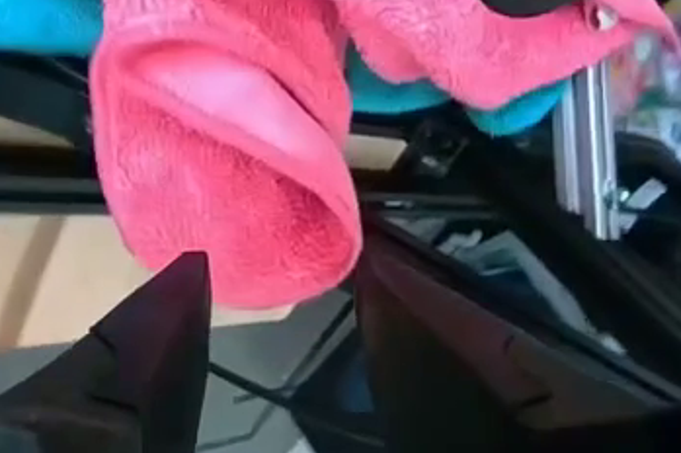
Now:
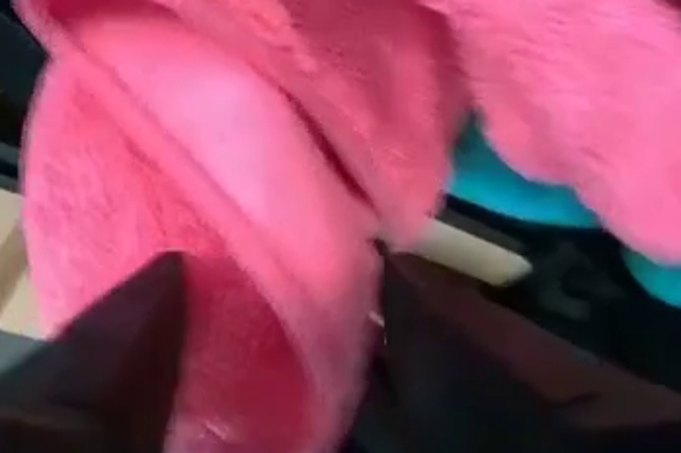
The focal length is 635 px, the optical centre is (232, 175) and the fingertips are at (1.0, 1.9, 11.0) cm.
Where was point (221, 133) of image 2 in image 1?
[243, 104]
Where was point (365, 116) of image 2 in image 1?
[305, 71]
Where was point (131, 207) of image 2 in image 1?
[187, 172]
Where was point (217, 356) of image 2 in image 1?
[275, 238]
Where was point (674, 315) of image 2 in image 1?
[505, 143]
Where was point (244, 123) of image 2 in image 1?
[254, 95]
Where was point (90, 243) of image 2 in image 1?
[171, 202]
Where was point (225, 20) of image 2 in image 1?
[230, 39]
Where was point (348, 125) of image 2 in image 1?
[300, 80]
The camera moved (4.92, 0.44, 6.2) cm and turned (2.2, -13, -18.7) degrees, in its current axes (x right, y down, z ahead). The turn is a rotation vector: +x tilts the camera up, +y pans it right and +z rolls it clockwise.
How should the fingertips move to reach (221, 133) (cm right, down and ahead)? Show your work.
In image 1: (243, 104)
Lens distortion: small
With the camera's turn undone = (243, 104) rotated by (-2.2, 13, 18.7) degrees = (407, 158)
Disparity in x = 407 - 221 = 186 px
Pixels from centre = 407 - 232 = 175 px
Depth = (focal length * move right - pixels from centre * move ahead) / disparity = (635 * 4.92 - 175 * 6.2) / 186 = (3124.2 - 1085) / 186 = 2039.2 / 186 = 11.0 cm
Right of the camera = (x - centre x) * depth / focal length = (221 - 232) * 11.0 / 635 = -0.2 cm
Down from the camera = (y - centre y) * depth / focal length = (133 - 175) * 11.0 / 635 = -0.7 cm
From the fingertips = (right, down, depth) - fingertips = (-0.2, -0.7, 11.0) - (1.0, 1.9, 11.0) = (-1.2, -2.6, 0.0) cm
Would the fingertips close on that exact spot? no
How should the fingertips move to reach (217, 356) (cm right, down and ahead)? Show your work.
In image 1: (275, 238)
Lens distortion: small
With the camera's turn undone = (275, 238) rotated by (-2.2, 13, 18.7) degrees = (394, 300)
Disparity in x = 394 - 217 = 177 px
Pixels from centre = 394 - 232 = 162 px
Depth = (focal length * move right - pixels from centre * move ahead) / disparity = (635 * 4.92 - 162 * 6.2) / 177 = (3124.2 - 1004.4) / 177 = 2119.8 / 177 = 12.0 cm
Right of the camera = (x - centre x) * depth / focal length = (217 - 232) * 12.0 / 635 = -0.3 cm
Down from the camera = (y - centre y) * depth / focal length = (356 - 175) * 12.0 / 635 = 3.4 cm
From the fingertips = (right, down, depth) - fingertips = (-0.3, 3.4, 12.0) - (1.0, 1.9, 11.0) = (-1.3, 1.5, 1.0) cm
Would the fingertips close on that exact spot? maybe
